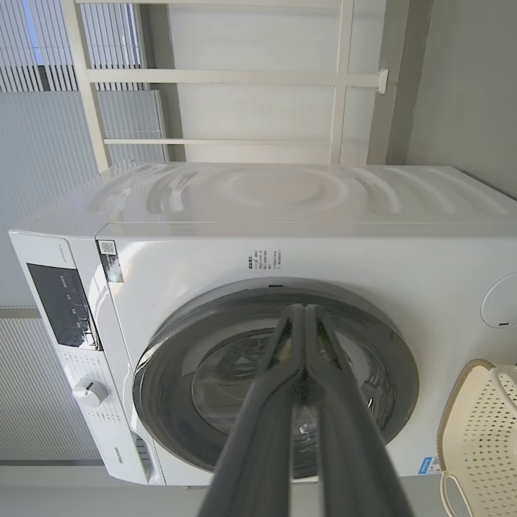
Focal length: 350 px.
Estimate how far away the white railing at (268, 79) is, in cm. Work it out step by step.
Physical size ≈ 90.0 cm
Opposite edges: (77, 85), (386, 76)
Apparent size = √((386 - 77)² + (85 - 76)²) = 309 px
Depth = focal length × physical size / apparent size = 350 × 90.0 / 309 = 101.9 cm
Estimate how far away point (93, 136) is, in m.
1.093
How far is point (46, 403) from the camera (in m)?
1.818
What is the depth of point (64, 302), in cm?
49.8
